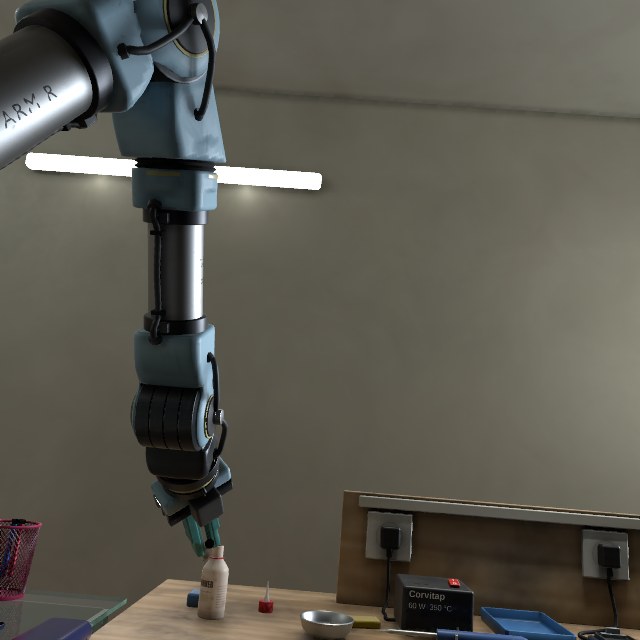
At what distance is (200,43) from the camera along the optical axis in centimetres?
49.7

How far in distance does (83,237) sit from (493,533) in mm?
1958

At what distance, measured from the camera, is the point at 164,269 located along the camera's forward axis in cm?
56.2

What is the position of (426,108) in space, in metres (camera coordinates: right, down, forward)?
(0.446, -0.886, 2.574)

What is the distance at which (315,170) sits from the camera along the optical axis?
251.2cm

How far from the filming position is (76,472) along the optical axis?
2243 millimetres

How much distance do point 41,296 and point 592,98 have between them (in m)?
2.32

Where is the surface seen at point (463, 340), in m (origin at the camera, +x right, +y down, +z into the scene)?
(0.548, 0.078, 2.346)

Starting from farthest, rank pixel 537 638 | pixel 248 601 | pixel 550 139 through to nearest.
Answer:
pixel 550 139
pixel 248 601
pixel 537 638

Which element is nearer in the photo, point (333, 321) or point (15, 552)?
point (15, 552)

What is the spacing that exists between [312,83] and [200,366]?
7.136 feet

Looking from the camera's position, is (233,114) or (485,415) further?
(233,114)

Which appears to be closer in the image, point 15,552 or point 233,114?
point 15,552

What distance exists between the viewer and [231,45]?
91.13 inches

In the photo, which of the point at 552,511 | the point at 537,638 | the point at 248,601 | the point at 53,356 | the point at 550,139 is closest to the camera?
the point at 537,638

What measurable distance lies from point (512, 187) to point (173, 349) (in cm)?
220.1

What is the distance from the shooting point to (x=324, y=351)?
234.0cm

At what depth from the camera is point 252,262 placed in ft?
7.95

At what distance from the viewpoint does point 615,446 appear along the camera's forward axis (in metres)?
2.25

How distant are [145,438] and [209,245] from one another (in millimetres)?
1914

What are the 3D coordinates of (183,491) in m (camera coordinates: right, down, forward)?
(-0.143, 0.180, 0.645)

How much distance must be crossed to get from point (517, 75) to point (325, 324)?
3.949 ft

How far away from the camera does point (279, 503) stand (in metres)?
2.21
